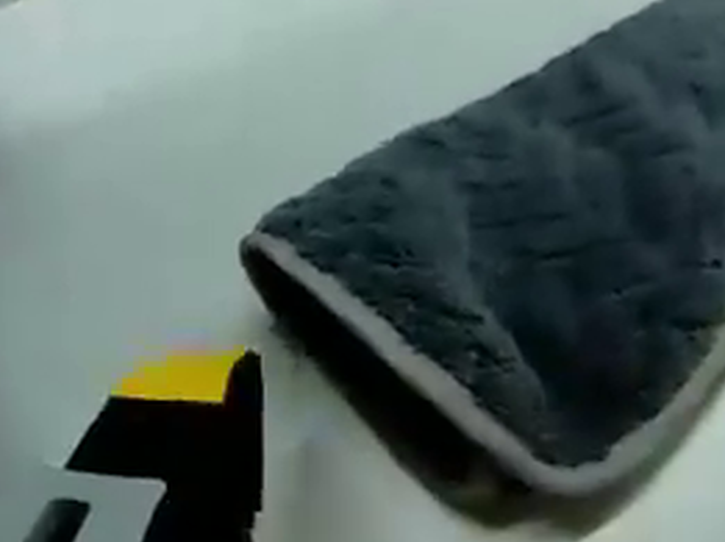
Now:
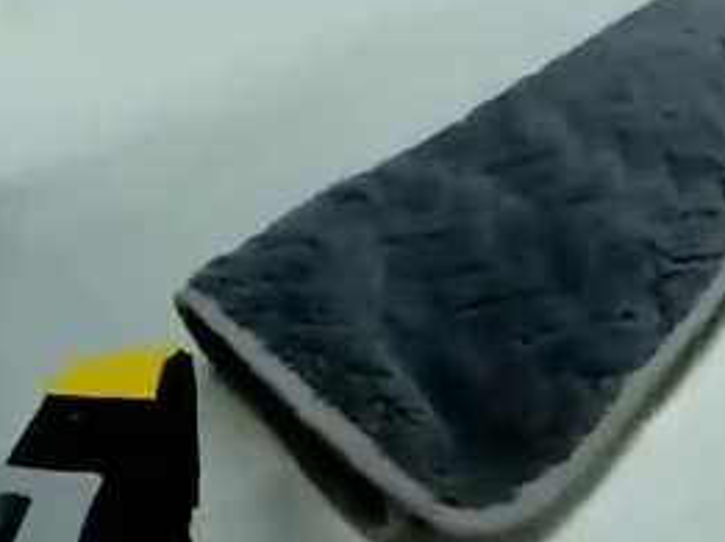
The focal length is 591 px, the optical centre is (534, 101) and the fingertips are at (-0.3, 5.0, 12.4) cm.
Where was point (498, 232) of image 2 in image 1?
[580, 181]
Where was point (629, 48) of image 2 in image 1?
[698, 10]
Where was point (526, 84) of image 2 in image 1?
[597, 41]
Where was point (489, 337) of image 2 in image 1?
[576, 286]
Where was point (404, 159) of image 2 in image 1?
[478, 108]
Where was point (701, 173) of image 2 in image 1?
out of view
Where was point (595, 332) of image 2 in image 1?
[686, 280]
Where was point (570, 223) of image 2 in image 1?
[656, 173]
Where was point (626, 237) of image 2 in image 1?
[712, 187]
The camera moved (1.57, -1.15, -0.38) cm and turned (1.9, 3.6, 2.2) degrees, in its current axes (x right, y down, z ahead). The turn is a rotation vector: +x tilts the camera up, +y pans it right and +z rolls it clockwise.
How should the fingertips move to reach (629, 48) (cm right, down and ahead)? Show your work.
Same point in image 1: (698, 10)
Lens distortion: too large to triangulate
Depth ≈ 27.0 cm
Right of the camera = (x − centre x) × depth ÷ focal length = (629 − 534) × 27.0 ÷ 591 = 4.3 cm
Down from the camera = (y − centre y) × depth ÷ focal length = (48 − 101) × 27.0 ÷ 591 = -2.4 cm
Offset = (right, down, depth) − fingertips = (4.3, -2.4, 27.0) − (-0.3, 5.0, 12.4) = (4.6, -7.4, 14.6) cm
Would the fingertips close on that exact spot? no
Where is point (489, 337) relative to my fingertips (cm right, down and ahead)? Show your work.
Same point in image 1: (576, 286)
Lens distortion: too large to triangulate
Depth ≈ 14.7 cm
Right of the camera ≈ -1.2 cm
Down from the camera ≈ 6.2 cm
Offset = (right, down, depth) − fingertips = (-1.2, 6.2, 14.7) − (-0.3, 5.0, 12.4) = (-0.9, 1.2, 2.3) cm
Would the fingertips close on that exact spot? no
